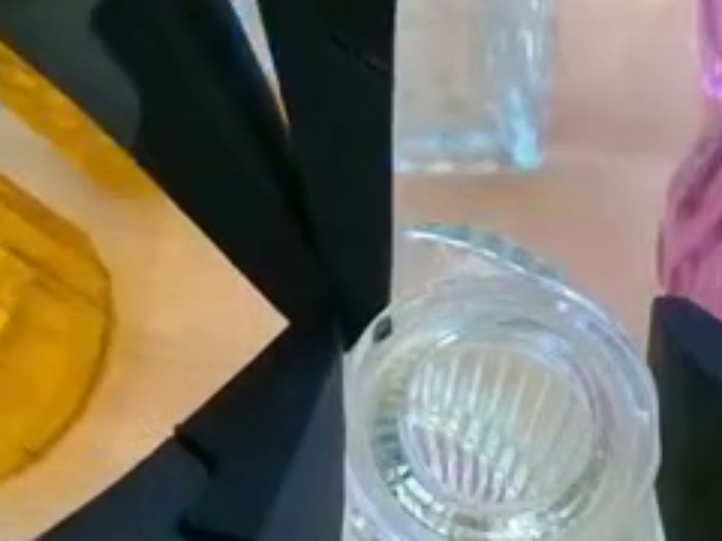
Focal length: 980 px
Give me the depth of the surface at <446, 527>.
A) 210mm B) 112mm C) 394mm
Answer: B
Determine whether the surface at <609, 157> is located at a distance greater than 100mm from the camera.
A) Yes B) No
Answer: A
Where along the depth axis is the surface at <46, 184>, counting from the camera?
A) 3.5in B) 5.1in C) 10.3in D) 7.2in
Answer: C
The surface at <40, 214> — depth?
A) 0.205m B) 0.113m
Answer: A
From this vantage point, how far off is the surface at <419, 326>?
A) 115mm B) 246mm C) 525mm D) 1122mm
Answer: A
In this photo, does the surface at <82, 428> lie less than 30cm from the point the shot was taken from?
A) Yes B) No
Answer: A
